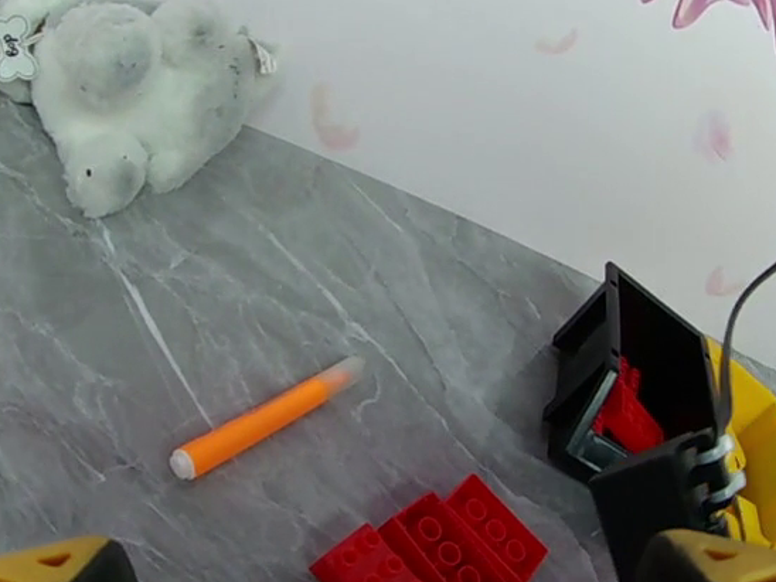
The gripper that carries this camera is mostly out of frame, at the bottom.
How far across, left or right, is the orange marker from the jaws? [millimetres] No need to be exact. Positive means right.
-74

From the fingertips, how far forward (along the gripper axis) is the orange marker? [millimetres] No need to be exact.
152

